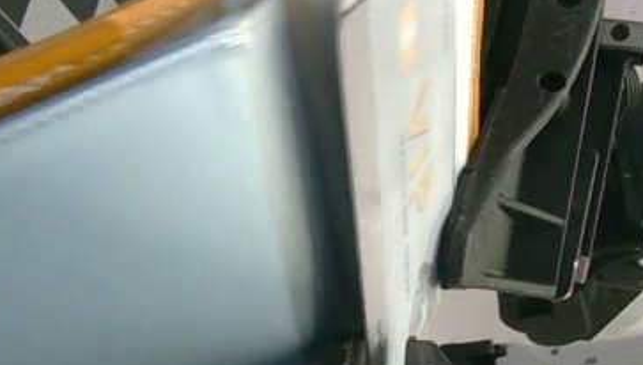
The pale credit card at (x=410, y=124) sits 13.9 cm from the camera.
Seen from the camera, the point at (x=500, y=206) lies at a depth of 20.8 cm.
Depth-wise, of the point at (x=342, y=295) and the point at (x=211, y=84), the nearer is the point at (x=211, y=84).
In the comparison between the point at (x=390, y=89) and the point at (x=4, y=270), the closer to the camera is the point at (x=4, y=270).
